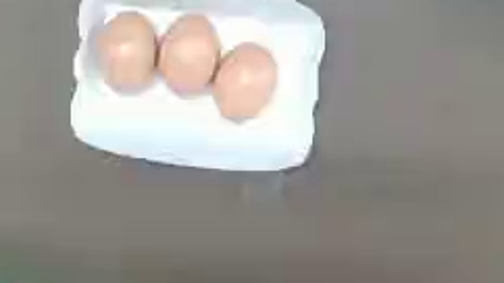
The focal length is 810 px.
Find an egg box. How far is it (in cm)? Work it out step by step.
Location: (159, 127)
Edges: (75, 61), (317, 88)
Apparent span = sqrt((317 - 75)^2 + (88 - 61)^2) = 244 px
Real span: about 17.2 cm
Depth = focal length * real span / apparent span = 810 * 17.2 / 244 = 57.1 cm
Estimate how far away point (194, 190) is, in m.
0.609
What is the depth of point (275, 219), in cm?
61.2
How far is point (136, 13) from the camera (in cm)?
56.8
